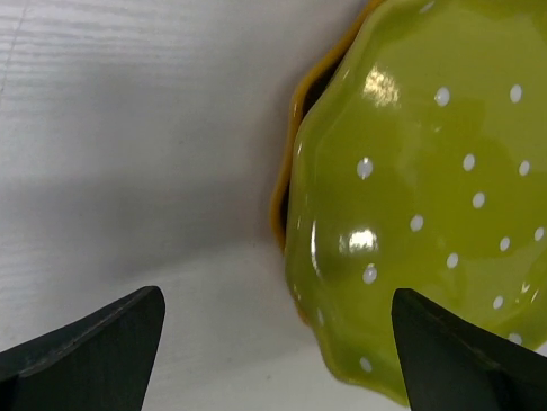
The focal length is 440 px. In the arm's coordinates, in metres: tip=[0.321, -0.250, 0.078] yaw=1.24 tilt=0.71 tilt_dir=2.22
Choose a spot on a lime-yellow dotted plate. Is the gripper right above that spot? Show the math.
Lime-yellow dotted plate: at (459, 151)
Where the gripper would land: (228, 249)
Error right in the image ≈ 0.095 m
Error up in the image ≈ 0.043 m
Image right, in the arm's axes = (cos(yaw), sin(yaw)) = (cos(1.24), sin(1.24)) = (0.325, 0.946)
Image up, in the arm's axes = (-sin(yaw), cos(yaw)) = (-0.946, 0.325)
Move = error right × image right + error up × image up = 0.095 × (0.325, 0.946) + 0.043 × (-0.946, 0.325) = (-0.010, 0.104) m
Target = tip + move = (0.321, -0.250) + (-0.010, 0.104) = (0.311, -0.146) m
Length of the move = √((-0.010)² + 0.104²) = 0.104 m
Lined up (within 0.02 m)? 0.104 ≥ 0.02, so no
